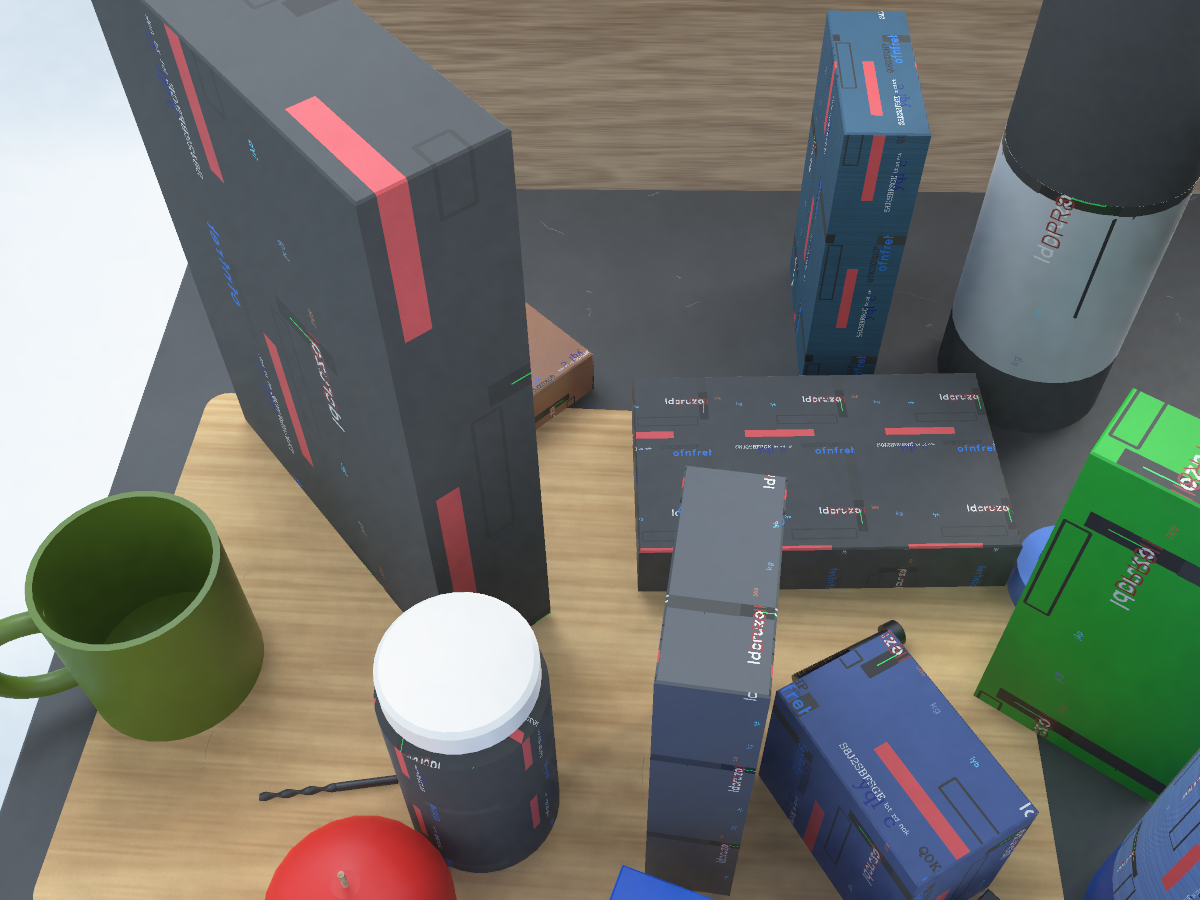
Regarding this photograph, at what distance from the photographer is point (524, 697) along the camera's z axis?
1.386 ft

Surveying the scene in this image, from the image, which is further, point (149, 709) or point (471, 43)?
point (471, 43)

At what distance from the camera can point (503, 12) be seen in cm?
87.9

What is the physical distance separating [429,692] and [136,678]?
0.16 m

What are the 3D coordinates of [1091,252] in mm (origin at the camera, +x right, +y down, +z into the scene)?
(223, -90, 557)

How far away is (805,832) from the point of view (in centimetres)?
51.0

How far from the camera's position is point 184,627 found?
1.634ft

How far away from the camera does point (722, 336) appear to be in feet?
2.31

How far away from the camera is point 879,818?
44.2cm

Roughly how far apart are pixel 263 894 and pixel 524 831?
115 millimetres

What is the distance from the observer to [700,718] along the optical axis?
1.262ft

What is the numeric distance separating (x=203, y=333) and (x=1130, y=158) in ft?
1.63

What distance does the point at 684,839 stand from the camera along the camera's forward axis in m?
0.46

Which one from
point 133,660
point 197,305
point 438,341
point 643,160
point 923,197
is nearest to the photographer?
point 438,341

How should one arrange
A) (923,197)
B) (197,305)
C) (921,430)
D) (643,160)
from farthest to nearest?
(643,160) → (923,197) → (197,305) → (921,430)

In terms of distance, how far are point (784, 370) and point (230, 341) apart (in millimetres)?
298

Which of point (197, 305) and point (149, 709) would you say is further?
point (197, 305)

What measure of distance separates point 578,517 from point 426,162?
0.29 metres

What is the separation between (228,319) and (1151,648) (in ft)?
1.37

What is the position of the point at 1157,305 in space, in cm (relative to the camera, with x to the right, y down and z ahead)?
(32.5, -8.4, 71.5)

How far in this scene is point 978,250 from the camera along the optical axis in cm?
60.9

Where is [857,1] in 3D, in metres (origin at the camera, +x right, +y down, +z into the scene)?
(0.182, -0.317, 0.866)

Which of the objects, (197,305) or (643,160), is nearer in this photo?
(197,305)
